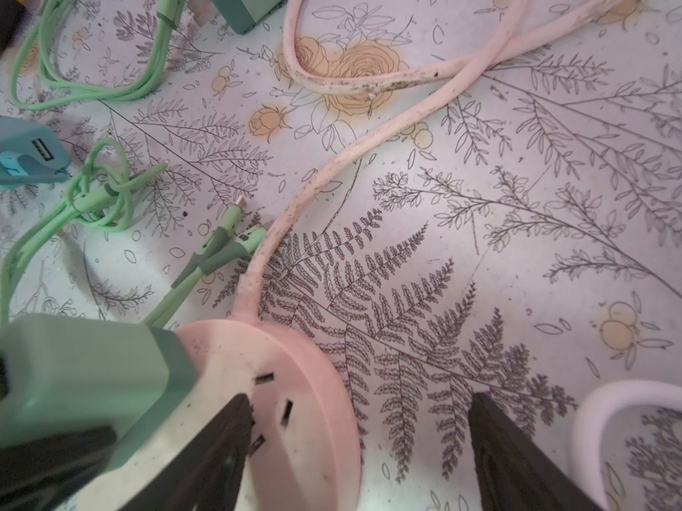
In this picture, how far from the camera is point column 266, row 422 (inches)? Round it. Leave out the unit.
4
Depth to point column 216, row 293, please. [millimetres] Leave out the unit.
151
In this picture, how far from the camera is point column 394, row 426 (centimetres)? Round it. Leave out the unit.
12
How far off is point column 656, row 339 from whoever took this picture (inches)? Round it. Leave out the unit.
4
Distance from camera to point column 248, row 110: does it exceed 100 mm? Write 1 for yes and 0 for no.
1
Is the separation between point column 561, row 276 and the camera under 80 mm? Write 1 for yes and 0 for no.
0
